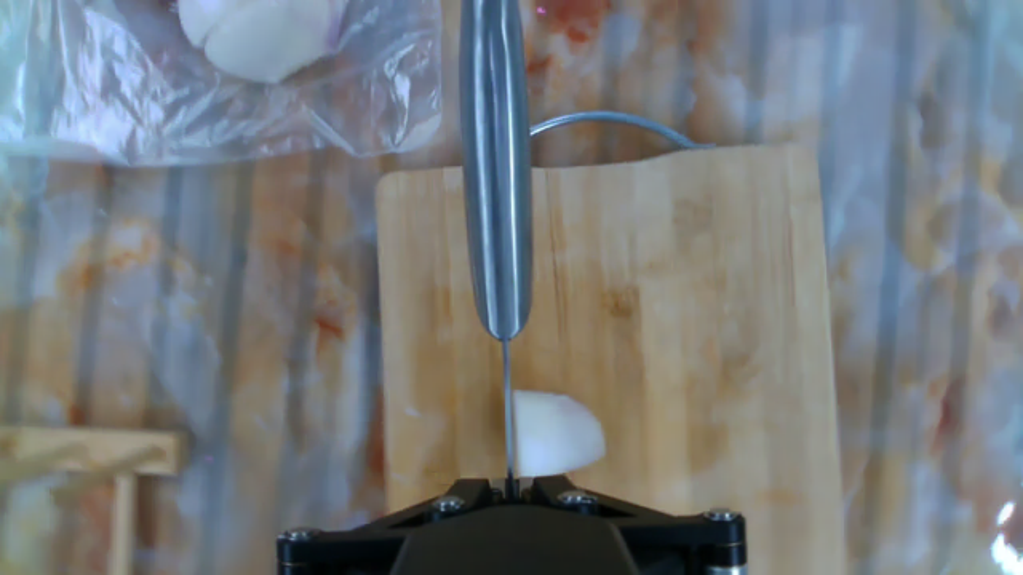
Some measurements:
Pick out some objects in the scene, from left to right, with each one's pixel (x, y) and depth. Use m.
- wooden rack: [96, 457]; 0.388 m
- clear plastic bag: [115, 82]; 0.394 m
- peeled white onion: [555, 433]; 0.353 m
- wooden cutting board: [681, 297]; 0.378 m

